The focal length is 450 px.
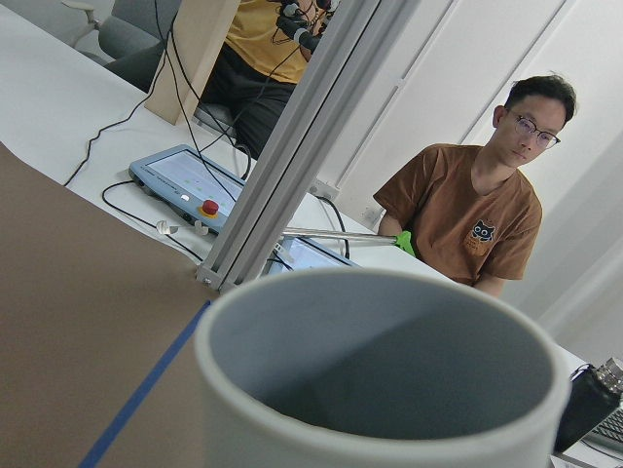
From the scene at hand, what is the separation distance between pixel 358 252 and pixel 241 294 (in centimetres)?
98.0

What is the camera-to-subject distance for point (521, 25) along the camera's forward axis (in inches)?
80.94

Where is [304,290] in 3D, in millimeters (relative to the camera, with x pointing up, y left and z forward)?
(-18, 3, 140)

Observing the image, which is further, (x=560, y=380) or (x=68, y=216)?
(x=68, y=216)

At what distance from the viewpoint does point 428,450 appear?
0.079 m

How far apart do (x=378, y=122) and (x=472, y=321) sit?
2283 millimetres

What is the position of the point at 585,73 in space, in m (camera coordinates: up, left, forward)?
(0.738, -1.268, 2.085)

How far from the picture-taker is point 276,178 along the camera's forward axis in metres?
0.477

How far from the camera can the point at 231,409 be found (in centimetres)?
8.6

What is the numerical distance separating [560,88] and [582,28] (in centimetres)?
107.5

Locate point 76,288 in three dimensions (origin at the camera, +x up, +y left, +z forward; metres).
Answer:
(-0.055, 0.236, 0.449)

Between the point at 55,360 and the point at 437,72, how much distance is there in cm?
218.5

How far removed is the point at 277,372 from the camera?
0.460 feet

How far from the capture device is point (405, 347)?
0.473ft

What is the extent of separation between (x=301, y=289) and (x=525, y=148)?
1328 millimetres

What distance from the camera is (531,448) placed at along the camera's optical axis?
8.8 centimetres

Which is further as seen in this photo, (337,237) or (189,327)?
(337,237)

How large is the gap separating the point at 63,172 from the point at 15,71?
1.220ft

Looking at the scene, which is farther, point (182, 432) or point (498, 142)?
point (498, 142)

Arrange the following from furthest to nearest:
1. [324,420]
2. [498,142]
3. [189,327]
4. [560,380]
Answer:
[498,142], [189,327], [324,420], [560,380]

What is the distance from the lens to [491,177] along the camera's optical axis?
1.413 metres

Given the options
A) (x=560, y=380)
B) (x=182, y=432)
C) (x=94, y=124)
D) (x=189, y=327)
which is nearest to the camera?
(x=560, y=380)

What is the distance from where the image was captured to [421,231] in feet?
4.930
